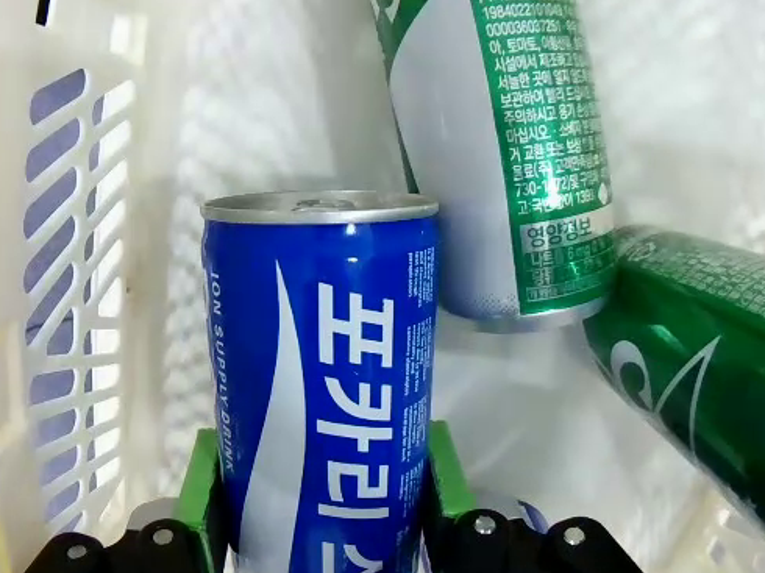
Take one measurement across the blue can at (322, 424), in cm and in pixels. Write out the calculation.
True size: about 4.6 cm
Endpoints: (217, 424), (428, 424)
Size in pixels = 428 - 217 = 211 px
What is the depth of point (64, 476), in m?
0.132
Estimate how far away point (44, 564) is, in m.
0.088
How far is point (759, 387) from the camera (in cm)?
7.6
